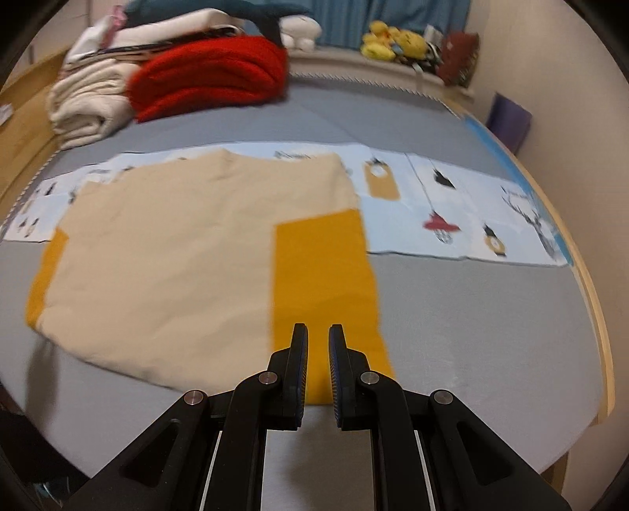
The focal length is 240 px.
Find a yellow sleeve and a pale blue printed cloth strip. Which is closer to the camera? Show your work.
Yellow sleeve: pixel (322, 275), depth ~ 28.6 cm
Pale blue printed cloth strip: pixel (464, 204), depth ~ 45.1 cm
Depths: 28.6 < 45.1
Answer: yellow sleeve
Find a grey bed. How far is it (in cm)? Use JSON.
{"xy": [491, 315], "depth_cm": 30.9}
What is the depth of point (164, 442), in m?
0.048
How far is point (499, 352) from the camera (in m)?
0.274
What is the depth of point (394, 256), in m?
0.355
